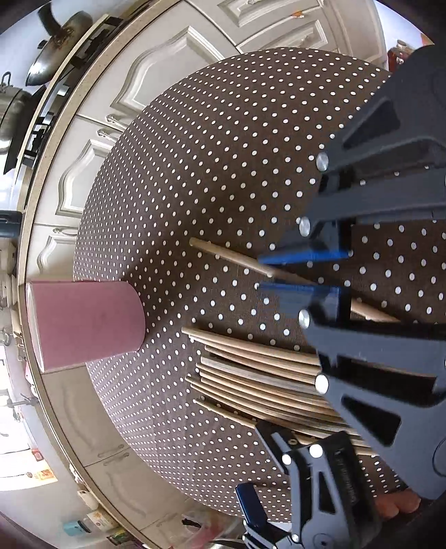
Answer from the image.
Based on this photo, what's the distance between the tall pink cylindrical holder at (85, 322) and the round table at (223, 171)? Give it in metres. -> 0.168 m
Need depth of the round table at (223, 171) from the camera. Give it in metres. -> 0.152 m
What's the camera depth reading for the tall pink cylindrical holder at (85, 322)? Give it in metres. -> 0.155 m
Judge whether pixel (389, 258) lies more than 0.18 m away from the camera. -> nope
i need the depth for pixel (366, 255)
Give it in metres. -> 0.097 m
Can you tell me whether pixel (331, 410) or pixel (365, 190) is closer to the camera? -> pixel (365, 190)
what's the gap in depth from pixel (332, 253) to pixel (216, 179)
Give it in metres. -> 0.087 m
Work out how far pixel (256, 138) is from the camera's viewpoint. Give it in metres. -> 0.135 m
